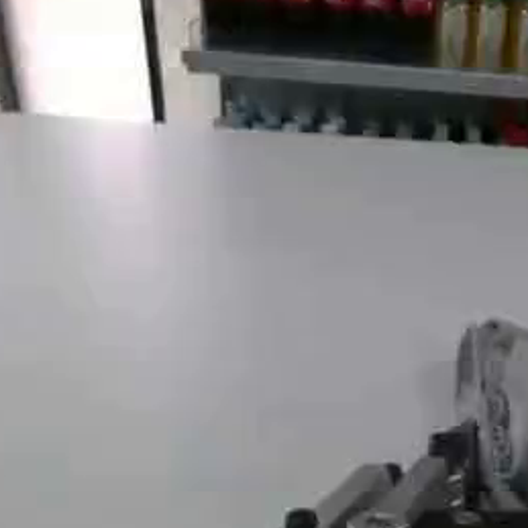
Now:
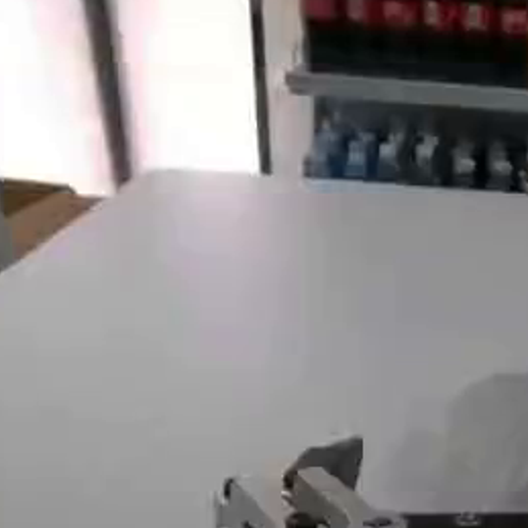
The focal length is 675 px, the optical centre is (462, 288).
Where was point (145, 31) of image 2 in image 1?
[39, 14]
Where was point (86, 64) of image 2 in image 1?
out of view
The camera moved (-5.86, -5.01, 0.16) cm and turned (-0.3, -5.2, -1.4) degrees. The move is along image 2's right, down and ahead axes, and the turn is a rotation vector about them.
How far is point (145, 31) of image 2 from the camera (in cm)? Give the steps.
Same point in image 1: (39, 14)
Lens distortion: too large to triangulate
Estimated depth ≈ 185.3 cm
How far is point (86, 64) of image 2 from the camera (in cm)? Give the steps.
Same point in image 1: out of view, so can't triangulate
Estimated depth ≈ 190.5 cm
